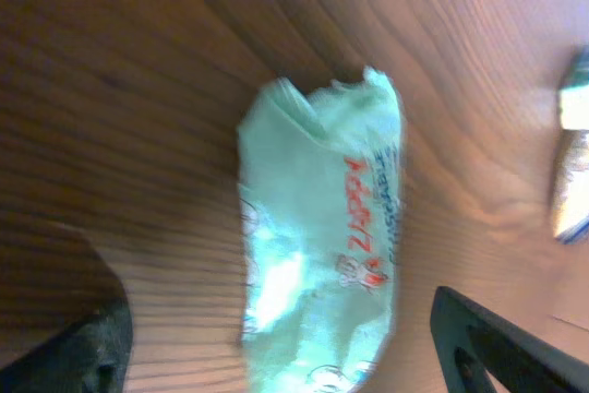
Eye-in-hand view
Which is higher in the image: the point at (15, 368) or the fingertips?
the fingertips
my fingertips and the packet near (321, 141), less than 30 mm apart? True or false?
false
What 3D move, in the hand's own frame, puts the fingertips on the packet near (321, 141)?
right by 15 mm / up by 42 mm / forward by 28 mm
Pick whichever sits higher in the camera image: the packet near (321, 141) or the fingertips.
the packet near (321, 141)
